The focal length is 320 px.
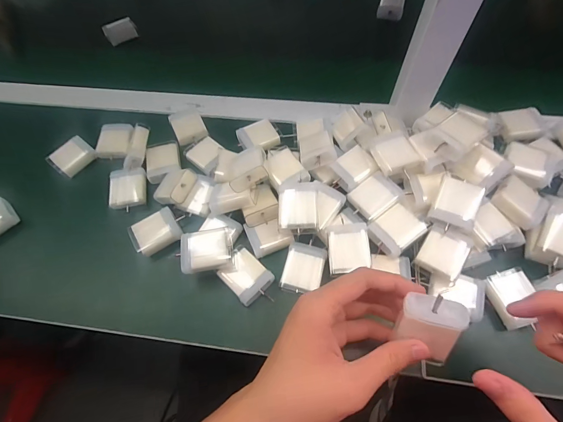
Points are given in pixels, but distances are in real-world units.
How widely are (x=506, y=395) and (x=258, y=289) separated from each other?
21.1 cm

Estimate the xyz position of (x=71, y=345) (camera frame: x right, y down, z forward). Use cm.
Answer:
(-66.9, 42.9, 100.4)

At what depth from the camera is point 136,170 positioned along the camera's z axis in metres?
0.396

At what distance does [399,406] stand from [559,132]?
430 mm

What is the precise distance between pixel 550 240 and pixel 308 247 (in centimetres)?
23.2

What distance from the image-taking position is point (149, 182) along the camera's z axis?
399mm

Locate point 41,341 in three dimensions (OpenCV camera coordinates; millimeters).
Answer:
(-698, 380, 918)

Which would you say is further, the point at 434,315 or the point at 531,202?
the point at 531,202

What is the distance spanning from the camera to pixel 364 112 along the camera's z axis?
17.21 inches

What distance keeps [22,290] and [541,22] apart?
127.1cm

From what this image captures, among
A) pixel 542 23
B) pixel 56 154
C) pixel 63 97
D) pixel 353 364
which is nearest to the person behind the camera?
pixel 353 364

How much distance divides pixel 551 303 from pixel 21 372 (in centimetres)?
116.1

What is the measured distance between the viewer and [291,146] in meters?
0.405

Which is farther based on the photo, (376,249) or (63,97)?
(63,97)

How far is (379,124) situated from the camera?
1.250ft

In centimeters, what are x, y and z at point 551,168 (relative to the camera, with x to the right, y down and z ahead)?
(29.0, -4.6, 34.0)

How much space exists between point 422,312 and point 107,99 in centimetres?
50.9

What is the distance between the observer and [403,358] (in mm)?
223

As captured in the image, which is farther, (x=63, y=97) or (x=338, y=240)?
(x=63, y=97)

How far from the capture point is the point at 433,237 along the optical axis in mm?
315

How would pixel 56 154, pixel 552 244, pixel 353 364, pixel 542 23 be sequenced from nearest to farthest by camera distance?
pixel 353 364
pixel 552 244
pixel 56 154
pixel 542 23

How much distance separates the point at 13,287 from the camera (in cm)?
55.4

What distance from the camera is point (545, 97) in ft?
2.778
